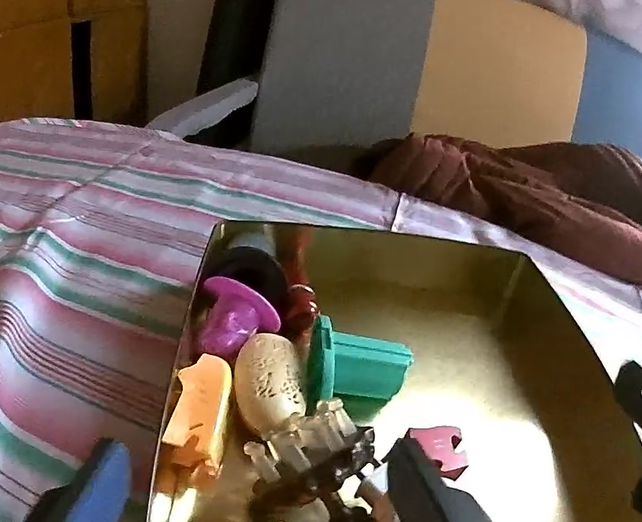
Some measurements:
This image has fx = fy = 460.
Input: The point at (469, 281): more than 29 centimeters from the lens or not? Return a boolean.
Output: True
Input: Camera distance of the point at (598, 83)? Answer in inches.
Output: 35.6 inches.
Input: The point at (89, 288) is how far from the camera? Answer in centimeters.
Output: 34.3 centimeters.
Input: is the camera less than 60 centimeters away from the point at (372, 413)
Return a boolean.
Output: True
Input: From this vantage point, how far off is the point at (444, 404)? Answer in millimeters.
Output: 301 millimeters.
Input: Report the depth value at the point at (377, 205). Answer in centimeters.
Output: 53.8 centimeters.
